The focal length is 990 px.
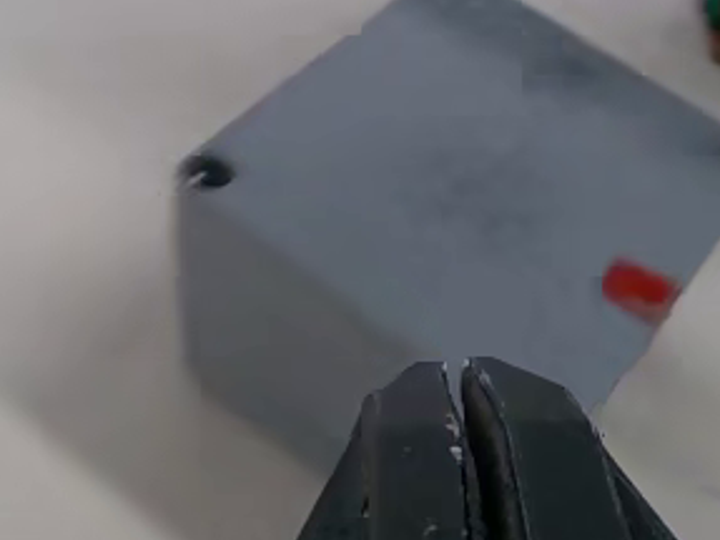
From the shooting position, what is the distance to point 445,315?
0.146 meters

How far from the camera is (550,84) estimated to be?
182mm

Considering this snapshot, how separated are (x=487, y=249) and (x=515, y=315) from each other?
13mm

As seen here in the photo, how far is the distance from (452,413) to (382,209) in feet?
0.260

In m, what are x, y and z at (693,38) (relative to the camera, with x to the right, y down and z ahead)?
(0.095, -0.066, 0.283)

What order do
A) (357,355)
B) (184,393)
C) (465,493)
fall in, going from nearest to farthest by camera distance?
(465,493), (357,355), (184,393)

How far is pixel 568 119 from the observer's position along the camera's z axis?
0.178m

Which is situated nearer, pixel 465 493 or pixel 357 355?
pixel 465 493

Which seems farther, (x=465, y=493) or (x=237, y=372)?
(x=237, y=372)

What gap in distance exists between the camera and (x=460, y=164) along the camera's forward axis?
0.546ft

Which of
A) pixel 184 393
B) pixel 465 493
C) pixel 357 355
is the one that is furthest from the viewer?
pixel 184 393

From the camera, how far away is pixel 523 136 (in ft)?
0.568

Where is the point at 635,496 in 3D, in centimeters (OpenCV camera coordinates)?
(2.0, 1.6, 7.2)

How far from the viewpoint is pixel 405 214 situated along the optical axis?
6.19 inches

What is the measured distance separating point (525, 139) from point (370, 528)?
115 millimetres

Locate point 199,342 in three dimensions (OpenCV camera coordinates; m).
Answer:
(-0.029, 0.013, 0.181)

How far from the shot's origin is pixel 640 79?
7.41 inches

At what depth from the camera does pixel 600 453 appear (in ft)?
0.244

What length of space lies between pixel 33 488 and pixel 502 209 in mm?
95

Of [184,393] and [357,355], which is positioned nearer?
[357,355]

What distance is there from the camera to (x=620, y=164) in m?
0.173

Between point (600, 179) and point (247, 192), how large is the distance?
0.061 meters

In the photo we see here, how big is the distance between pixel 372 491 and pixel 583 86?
129 mm
